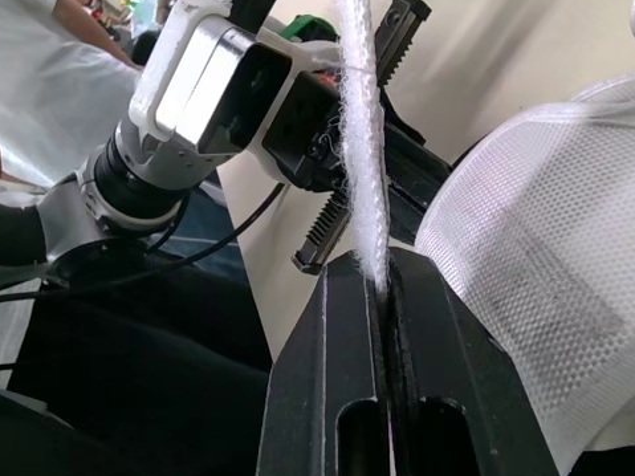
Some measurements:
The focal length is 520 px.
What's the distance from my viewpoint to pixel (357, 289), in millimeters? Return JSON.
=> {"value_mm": 76}
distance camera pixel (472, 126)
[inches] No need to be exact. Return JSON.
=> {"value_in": 10}
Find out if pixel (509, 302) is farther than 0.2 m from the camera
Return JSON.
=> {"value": false}
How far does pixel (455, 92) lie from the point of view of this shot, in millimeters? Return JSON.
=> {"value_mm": 272}
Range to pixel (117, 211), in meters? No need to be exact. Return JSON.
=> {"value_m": 0.32}
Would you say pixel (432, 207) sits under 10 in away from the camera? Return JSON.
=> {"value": true}
